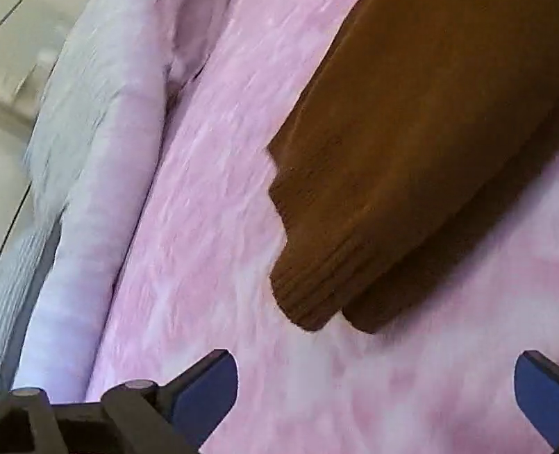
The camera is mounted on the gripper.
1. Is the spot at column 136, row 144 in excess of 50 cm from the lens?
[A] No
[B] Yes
B
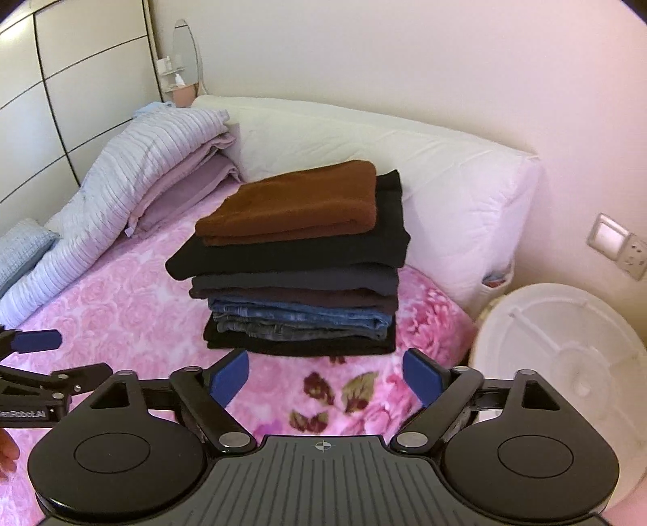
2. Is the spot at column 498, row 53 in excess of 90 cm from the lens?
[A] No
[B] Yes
A
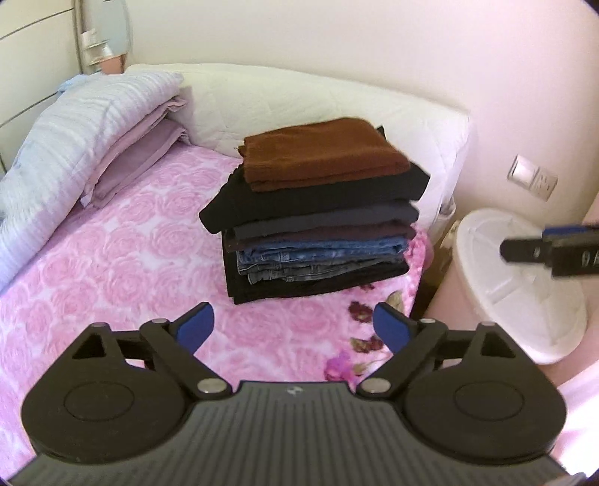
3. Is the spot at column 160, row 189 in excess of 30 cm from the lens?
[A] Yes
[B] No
A
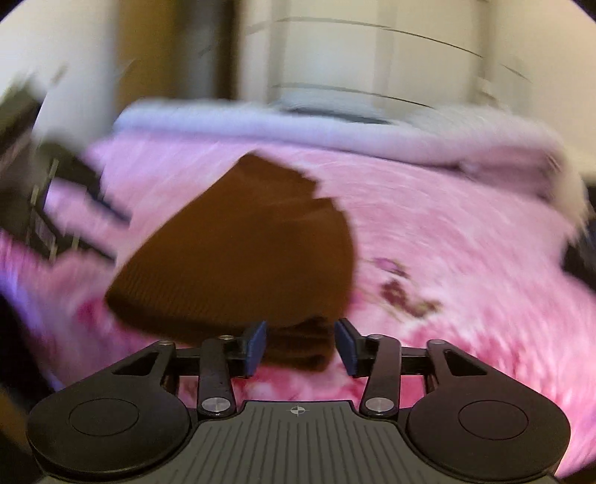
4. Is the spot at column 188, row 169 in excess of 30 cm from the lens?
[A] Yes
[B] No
A
